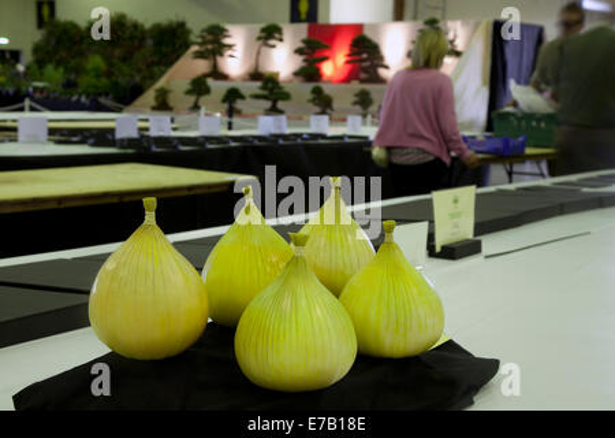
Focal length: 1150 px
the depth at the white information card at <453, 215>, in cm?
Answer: 242.4 cm.
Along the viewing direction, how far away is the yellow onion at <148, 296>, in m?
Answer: 1.732 m.
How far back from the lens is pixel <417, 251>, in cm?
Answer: 215.1 cm.
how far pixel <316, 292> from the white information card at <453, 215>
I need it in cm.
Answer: 79.7 cm.
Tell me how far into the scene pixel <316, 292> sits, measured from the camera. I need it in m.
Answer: 1.693 m.
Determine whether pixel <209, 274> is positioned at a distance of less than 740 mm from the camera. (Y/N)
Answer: N.
